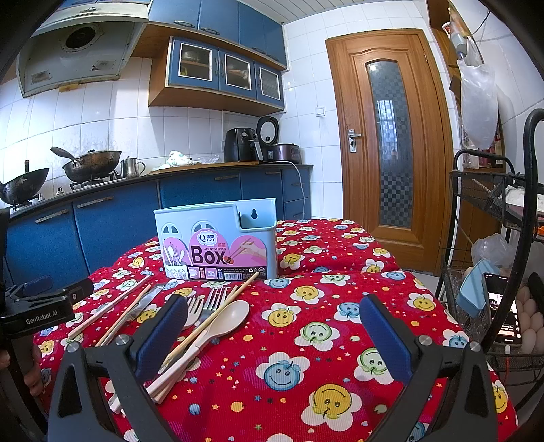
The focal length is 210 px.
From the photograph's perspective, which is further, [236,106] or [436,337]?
[236,106]

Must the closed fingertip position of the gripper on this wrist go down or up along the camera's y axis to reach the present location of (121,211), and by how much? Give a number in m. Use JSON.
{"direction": "up", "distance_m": 0.129}

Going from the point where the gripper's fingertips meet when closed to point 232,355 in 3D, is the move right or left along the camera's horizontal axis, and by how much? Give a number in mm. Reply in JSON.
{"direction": "left", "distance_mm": 35}

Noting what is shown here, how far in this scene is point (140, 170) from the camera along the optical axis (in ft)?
3.329

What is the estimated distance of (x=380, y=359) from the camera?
0.423 feet

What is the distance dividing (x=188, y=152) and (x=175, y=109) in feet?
1.131

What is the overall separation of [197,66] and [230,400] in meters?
1.489

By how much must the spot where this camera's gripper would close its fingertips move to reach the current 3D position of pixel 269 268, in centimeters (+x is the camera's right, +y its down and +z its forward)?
(-0.5, 0.9, 16.3)

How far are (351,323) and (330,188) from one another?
1554mm

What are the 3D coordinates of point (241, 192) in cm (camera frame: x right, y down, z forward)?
(-17.2, -24.1, 113.0)

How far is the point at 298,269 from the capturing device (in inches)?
13.19

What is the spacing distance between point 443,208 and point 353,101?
101.5cm

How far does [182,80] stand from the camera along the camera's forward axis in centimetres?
87.3

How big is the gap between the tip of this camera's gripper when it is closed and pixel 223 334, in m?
0.083

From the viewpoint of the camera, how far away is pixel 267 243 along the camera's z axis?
0.283m

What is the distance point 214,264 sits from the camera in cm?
29.0

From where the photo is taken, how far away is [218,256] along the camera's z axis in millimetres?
286

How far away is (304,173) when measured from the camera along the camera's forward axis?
161.3cm

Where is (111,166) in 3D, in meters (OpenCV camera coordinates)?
(-0.758, -0.327, 0.720)

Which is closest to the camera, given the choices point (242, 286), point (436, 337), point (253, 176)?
point (436, 337)

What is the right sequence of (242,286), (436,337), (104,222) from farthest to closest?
(104,222) → (242,286) → (436,337)

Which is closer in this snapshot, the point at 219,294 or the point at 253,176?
the point at 219,294

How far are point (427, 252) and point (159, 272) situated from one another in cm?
160.3

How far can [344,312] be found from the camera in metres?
0.196

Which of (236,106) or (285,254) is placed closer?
(285,254)

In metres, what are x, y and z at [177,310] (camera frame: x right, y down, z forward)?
(-0.047, 0.037, 0.092)

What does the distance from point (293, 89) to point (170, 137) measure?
1125 millimetres
